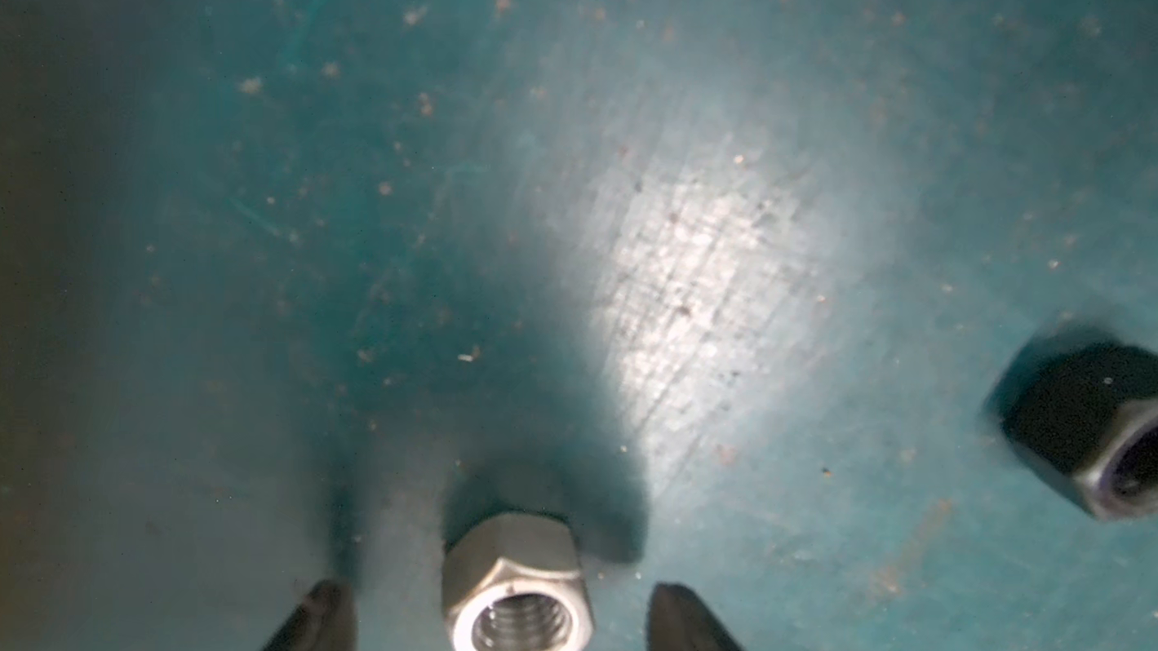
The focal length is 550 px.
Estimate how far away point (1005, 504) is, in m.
0.10
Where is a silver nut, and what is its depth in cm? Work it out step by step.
Position in the image: (516, 612)
Edge pixels: (444, 614), (582, 581)
Apparent span = √((582 − 444)² + (614 − 581)²) = 142 px
Actual span ≈ 2.3 cm
Depth = focal length × actual span ÷ apparent span = 550 × 2.3 ÷ 142 = 8.9 cm
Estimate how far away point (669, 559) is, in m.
0.10
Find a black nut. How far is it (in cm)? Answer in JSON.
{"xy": [1118, 437], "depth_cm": 8.3}
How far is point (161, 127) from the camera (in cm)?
6.7
